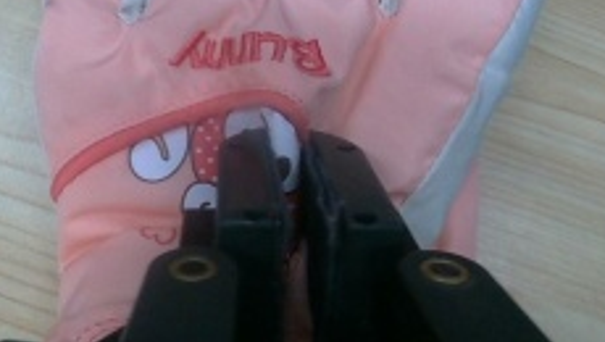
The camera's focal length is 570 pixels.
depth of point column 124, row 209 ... 0.096 metres
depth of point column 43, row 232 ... 0.123 metres
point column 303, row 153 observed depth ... 0.101 metres
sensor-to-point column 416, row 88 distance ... 0.116 metres
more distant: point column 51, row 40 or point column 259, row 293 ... Point column 51, row 40
